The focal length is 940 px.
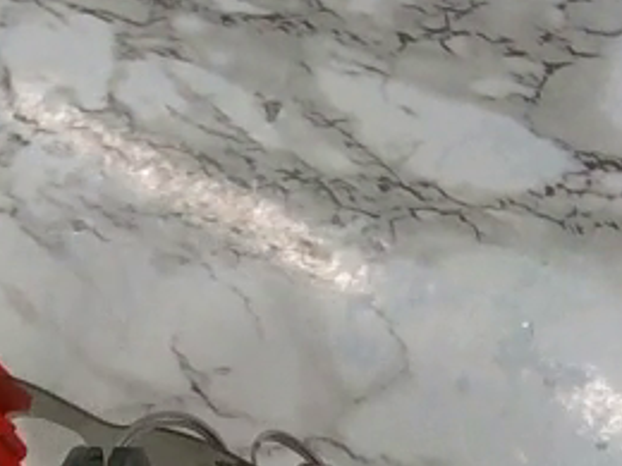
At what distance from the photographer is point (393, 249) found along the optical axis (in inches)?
11.01

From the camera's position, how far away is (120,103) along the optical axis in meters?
0.302

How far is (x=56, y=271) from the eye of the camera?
0.964ft

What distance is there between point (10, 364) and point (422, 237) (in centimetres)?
13.3

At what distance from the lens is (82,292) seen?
29.1cm

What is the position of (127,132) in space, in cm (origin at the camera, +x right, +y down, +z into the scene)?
(-5.9, -3.2, 30.0)

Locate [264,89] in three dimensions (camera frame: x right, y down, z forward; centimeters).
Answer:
(-1.5, -4.3, 29.6)

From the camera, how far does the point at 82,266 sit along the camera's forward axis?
293 millimetres

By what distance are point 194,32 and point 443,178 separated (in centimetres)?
9.0

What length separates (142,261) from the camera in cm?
29.0

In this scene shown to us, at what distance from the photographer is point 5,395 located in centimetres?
17.9

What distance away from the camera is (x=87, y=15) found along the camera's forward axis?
0.310 metres

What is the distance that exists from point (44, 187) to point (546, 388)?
0.538 ft

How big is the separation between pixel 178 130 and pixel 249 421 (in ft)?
0.307

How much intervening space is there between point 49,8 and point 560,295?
185 millimetres

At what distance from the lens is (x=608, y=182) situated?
27.5 cm

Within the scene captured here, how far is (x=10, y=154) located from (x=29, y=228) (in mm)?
27

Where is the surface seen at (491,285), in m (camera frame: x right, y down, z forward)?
(0.049, 0.015, 0.274)
